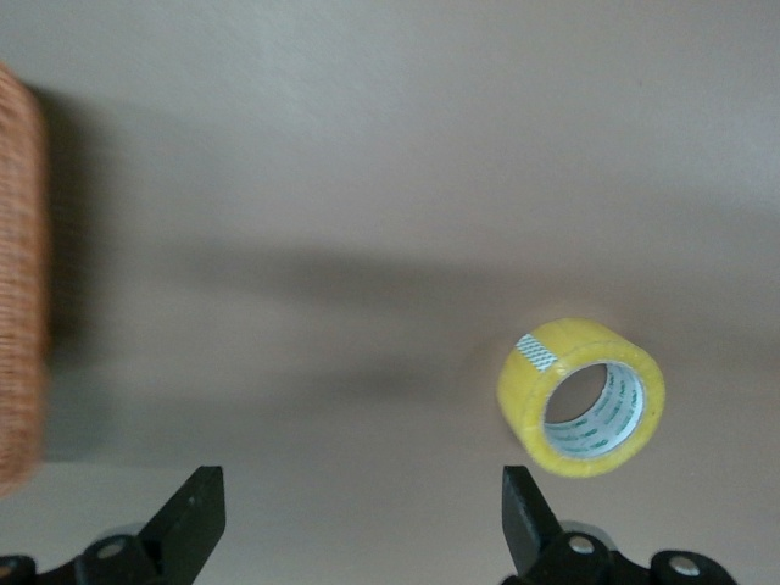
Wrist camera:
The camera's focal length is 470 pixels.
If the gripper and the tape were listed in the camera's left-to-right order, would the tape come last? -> yes
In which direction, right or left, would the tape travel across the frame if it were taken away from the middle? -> right
